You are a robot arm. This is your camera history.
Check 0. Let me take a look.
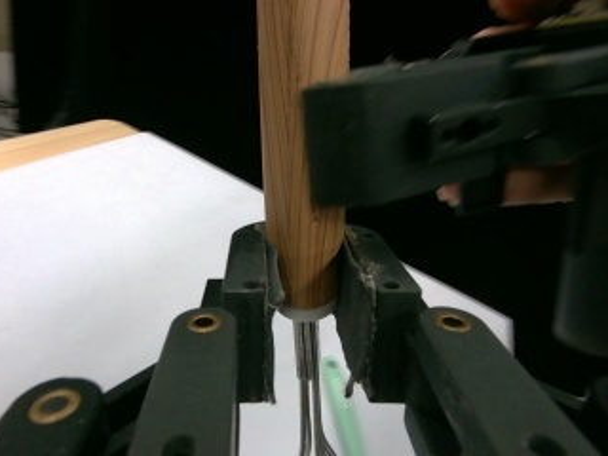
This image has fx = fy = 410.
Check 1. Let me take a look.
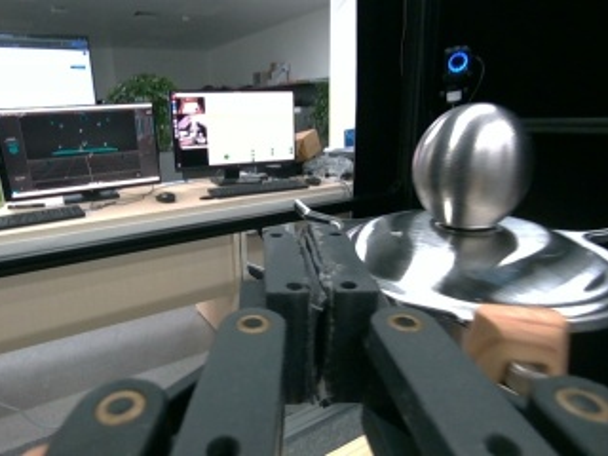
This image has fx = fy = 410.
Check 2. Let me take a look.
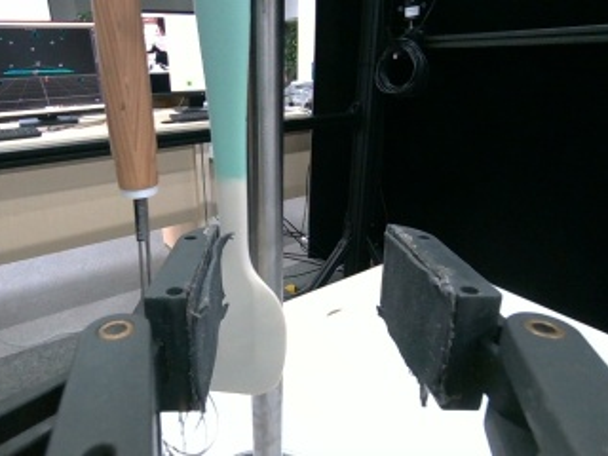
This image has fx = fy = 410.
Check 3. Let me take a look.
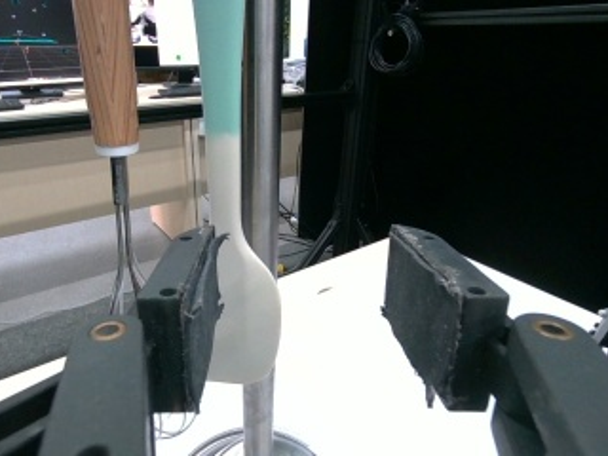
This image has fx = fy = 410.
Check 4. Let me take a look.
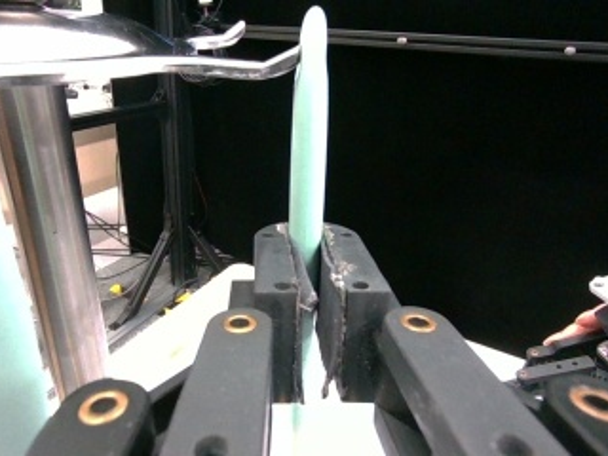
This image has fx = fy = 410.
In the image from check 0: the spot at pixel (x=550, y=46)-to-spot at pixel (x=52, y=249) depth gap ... 19 cm.
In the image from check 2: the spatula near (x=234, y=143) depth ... 14 cm.
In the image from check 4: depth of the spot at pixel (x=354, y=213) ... 131 cm.
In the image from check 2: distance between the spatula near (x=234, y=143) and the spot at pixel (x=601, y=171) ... 118 cm.
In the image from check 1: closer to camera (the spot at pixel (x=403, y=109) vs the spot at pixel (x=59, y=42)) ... The spot at pixel (x=403, y=109).
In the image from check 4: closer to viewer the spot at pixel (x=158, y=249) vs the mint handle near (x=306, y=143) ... The mint handle near (x=306, y=143).
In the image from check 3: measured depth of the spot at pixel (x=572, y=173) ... 109 cm.
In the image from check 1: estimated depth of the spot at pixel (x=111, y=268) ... 135 cm.
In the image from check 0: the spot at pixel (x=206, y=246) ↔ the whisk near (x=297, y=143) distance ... 33 cm.
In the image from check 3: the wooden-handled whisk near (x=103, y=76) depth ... 14 cm.
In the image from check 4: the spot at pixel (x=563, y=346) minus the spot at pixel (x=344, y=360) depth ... 23 cm.
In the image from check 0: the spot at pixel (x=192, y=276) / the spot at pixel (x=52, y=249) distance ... 12 cm.
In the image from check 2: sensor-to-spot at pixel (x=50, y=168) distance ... 127 cm.
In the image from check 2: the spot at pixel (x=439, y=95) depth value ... 132 cm.
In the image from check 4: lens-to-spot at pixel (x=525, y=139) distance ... 105 cm.
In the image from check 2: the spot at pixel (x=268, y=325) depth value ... 16 cm.
